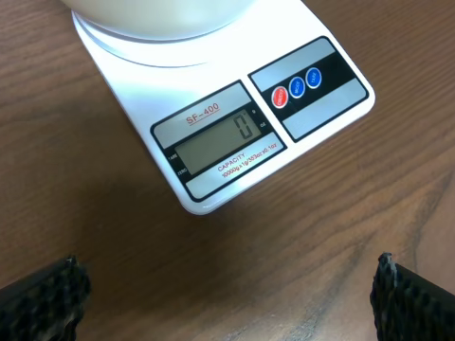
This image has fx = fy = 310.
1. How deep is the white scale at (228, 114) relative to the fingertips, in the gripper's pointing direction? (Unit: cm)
Looks like 12.0 centimeters.
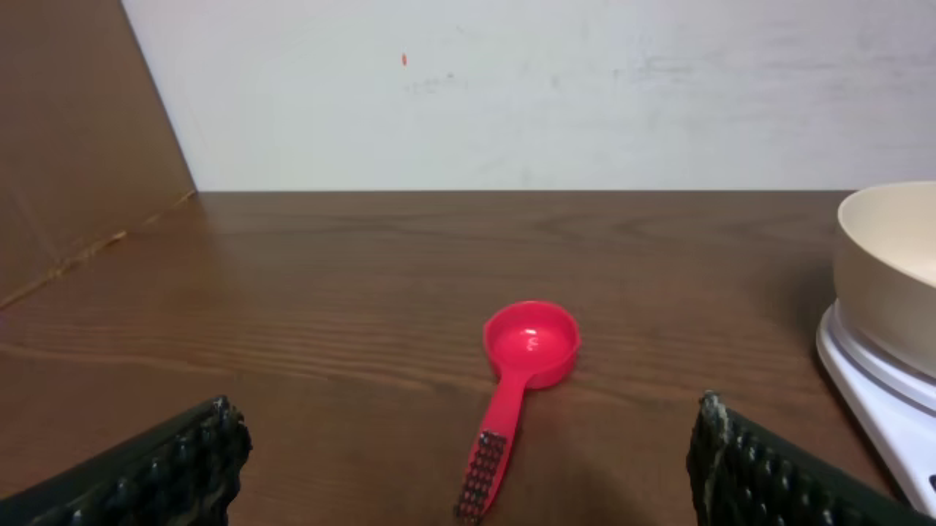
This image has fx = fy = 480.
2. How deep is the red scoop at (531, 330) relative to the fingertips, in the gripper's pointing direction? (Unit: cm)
Looks like 22.1 centimeters.
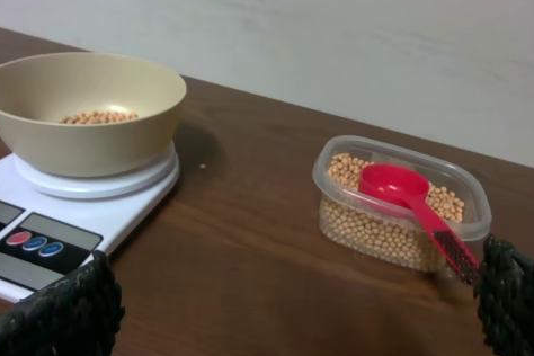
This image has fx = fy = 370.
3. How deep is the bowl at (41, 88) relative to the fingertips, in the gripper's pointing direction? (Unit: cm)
Looks like 28.3 centimeters.
